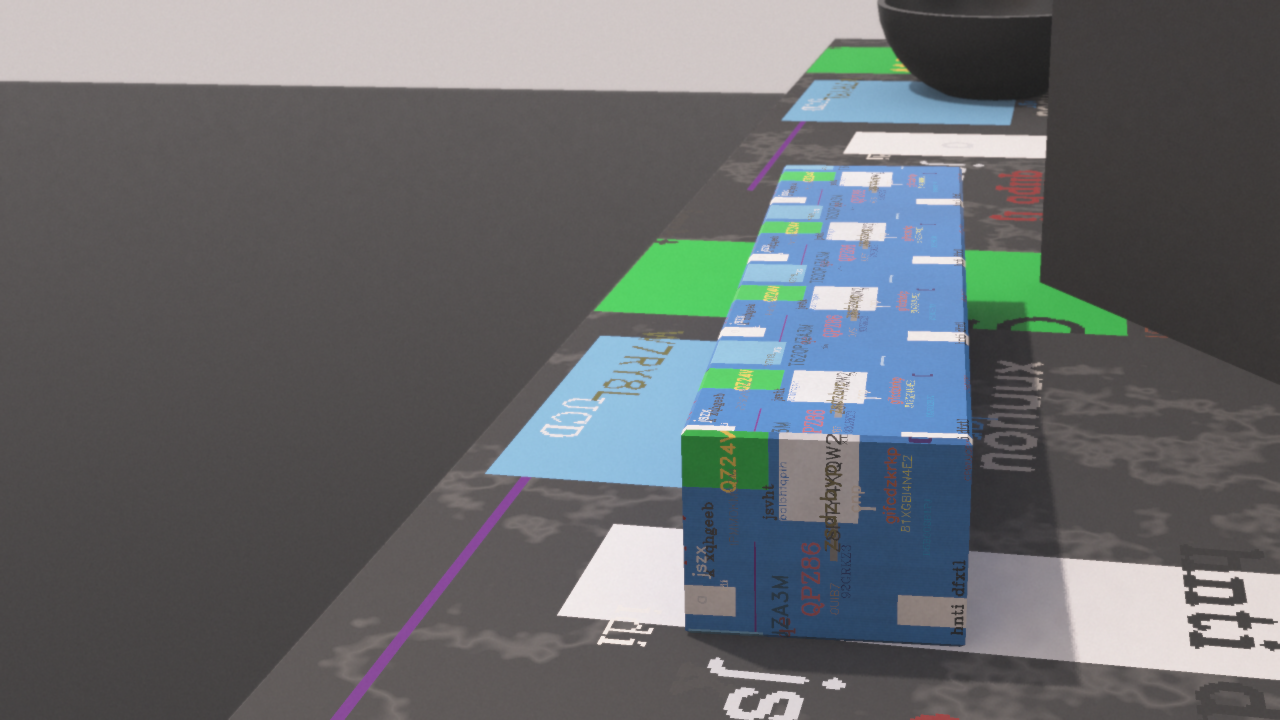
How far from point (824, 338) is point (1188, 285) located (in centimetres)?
13.8

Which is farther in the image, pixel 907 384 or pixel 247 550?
pixel 247 550

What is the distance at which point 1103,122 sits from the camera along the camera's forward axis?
1.428ft

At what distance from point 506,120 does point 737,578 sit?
4.712 meters

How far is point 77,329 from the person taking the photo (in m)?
3.178

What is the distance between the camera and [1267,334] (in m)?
0.392

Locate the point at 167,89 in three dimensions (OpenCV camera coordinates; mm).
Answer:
(-1505, -861, 5566)

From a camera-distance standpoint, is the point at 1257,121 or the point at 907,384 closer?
the point at 907,384

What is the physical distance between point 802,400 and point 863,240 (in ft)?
0.332

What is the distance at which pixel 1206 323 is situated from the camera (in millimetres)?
411

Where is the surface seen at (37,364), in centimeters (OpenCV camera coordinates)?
(-103.2, 0.8, 299.5)

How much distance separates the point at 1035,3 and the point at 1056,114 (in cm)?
32.8

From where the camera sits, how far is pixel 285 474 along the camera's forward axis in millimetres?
2495

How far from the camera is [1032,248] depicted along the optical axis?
1.652 ft

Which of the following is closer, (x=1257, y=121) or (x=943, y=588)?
(x=943, y=588)

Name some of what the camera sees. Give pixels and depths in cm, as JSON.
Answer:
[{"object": "bowl", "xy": [973, 45], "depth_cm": 68.7}]

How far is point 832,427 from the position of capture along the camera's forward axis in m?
0.275

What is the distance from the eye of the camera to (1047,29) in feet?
2.234
